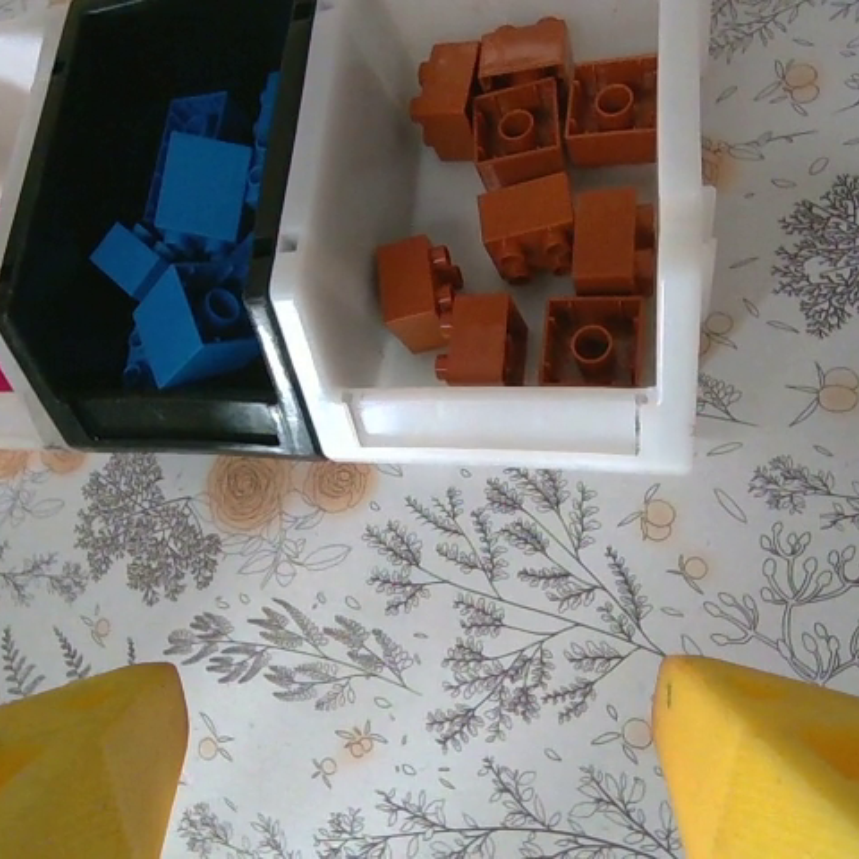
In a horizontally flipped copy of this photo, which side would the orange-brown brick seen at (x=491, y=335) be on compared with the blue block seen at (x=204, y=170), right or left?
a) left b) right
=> a
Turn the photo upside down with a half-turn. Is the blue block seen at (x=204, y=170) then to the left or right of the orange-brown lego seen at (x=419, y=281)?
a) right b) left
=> a
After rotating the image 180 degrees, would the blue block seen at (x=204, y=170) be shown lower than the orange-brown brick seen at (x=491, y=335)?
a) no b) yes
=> b
